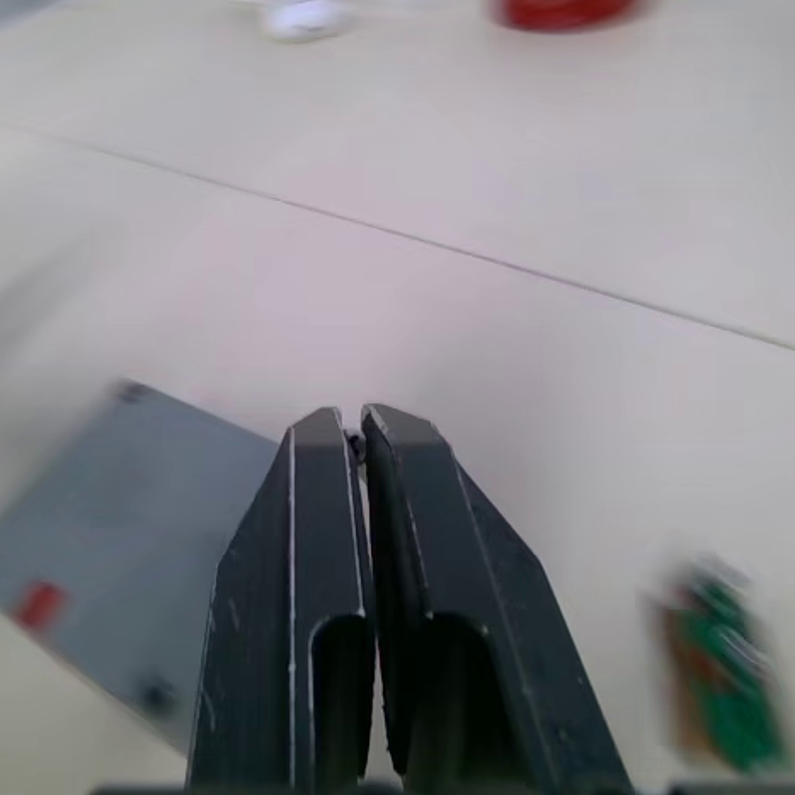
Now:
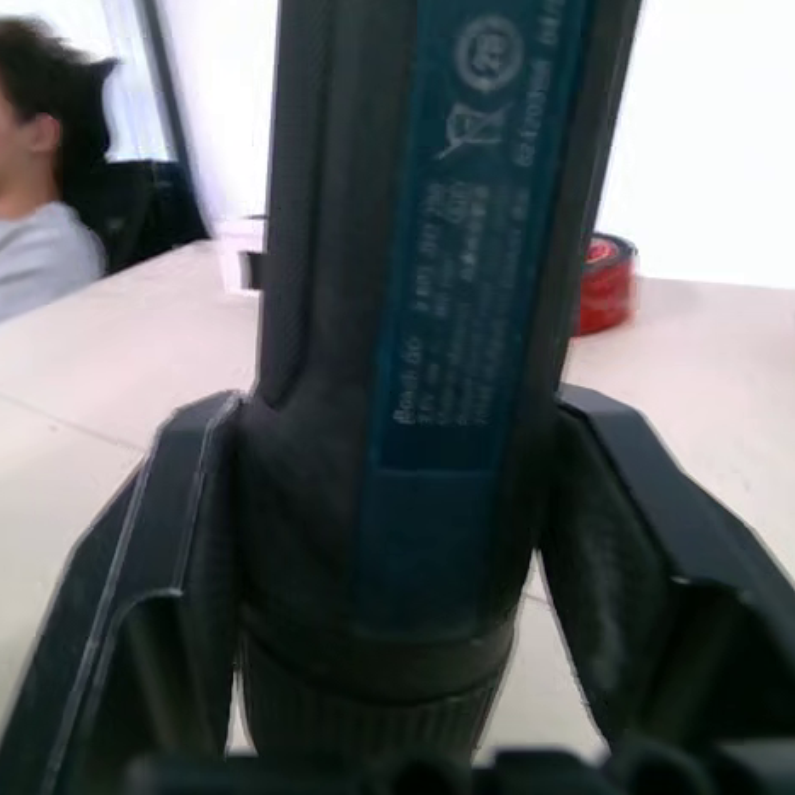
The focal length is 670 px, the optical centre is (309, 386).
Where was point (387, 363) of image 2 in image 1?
moved
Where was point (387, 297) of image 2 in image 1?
moved
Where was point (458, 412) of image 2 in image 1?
moved
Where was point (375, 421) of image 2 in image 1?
moved
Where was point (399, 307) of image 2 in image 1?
moved
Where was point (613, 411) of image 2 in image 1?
on the gripper
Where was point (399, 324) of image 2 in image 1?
moved
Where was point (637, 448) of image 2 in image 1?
on the gripper
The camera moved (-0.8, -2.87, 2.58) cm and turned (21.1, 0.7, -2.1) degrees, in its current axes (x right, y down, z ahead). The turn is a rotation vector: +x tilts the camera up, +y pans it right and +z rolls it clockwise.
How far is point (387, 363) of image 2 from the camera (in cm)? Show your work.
In image 1: it moved, so can't triangulate
Depth: about 6.2 cm
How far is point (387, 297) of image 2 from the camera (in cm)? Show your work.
In image 1: it moved, so can't triangulate
Depth: about 6.0 cm
